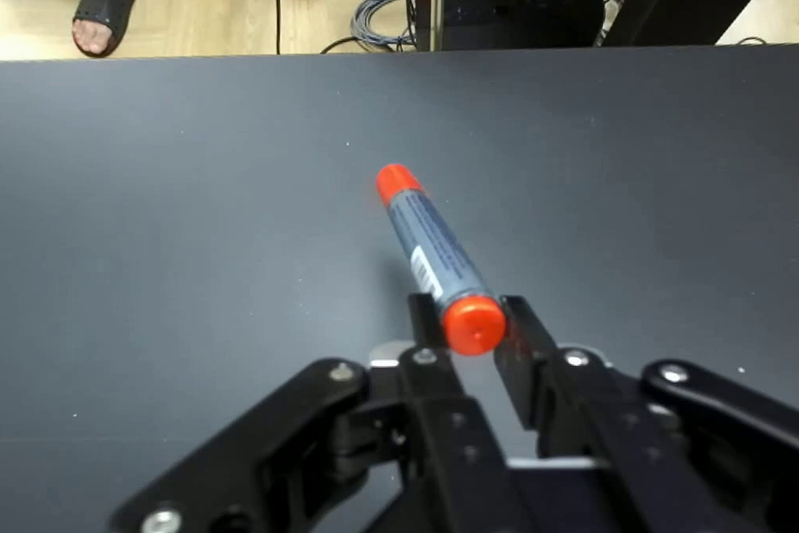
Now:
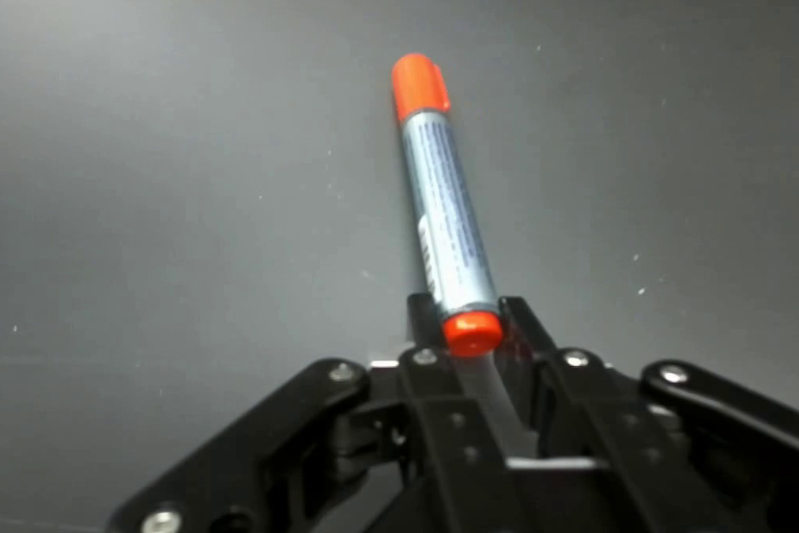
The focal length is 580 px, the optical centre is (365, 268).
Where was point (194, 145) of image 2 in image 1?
[203, 274]
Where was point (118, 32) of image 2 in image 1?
[146, 189]
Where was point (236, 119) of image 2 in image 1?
[233, 255]
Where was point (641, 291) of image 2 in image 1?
hidden
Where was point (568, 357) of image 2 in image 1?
on the gripper
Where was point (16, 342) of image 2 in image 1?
[77, 423]
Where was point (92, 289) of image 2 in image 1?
[131, 383]
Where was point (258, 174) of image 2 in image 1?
[250, 296]
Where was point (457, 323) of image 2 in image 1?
moved
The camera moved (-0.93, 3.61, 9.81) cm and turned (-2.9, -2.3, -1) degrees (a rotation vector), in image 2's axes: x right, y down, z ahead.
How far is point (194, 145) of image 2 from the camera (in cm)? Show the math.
Same point in image 1: (203, 274)
Lens distortion: small
Without the rotation = (203, 274) rotated by (2.9, 2.3, 1) degrees = (228, 242)
Shift in y = 242 - 145 = 97 px
Pixels from centre = 242 - 268 = -26 px
Depth = (focal length × move down - pixels from centre × move ahead) / shift = (580 × 3.61 - (-26) × 9.81) / 97 = (2093.8 - (-255.06)) / 97 = 2348.86 / 97 = 24.2 cm
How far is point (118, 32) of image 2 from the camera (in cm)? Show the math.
Same point in image 1: (146, 189)
Lens distortion: small
Without the rotation = (146, 189) rotated by (2.9, 2.3, 1) degrees = (172, 157)
Shift in y = 157 - 32 = 125 px
Pixels from centre = 157 - 268 = -111 px
Depth = (focal length × move down - pixels from centre × move ahead) / shift = (580 × 3.61 - (-111) × 9.81) / 125 = (2093.8 - (-1088.91)) / 125 = 3182.71 / 125 = 25.5 cm
